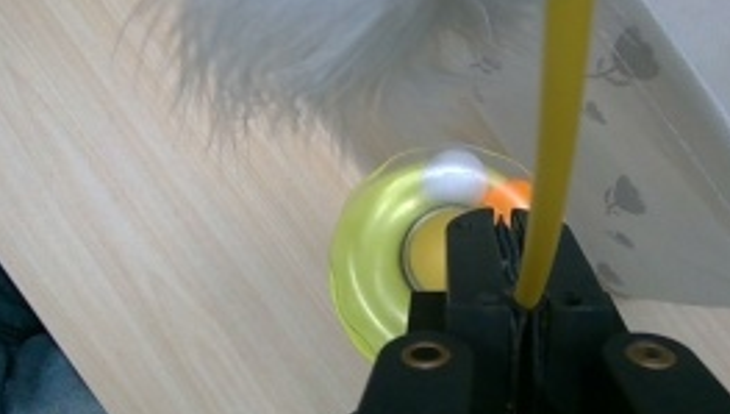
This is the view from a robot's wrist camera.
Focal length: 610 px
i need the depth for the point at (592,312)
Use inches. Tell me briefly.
The point at (592,312) sits 3.0 in from the camera.
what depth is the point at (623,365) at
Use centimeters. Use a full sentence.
The estimated depth of the point at (623,365) from the camera is 6.7 cm.
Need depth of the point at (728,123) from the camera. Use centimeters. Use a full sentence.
In camera coordinates, the point at (728,123) has a depth of 16.6 cm.
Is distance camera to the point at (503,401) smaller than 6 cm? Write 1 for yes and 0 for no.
0
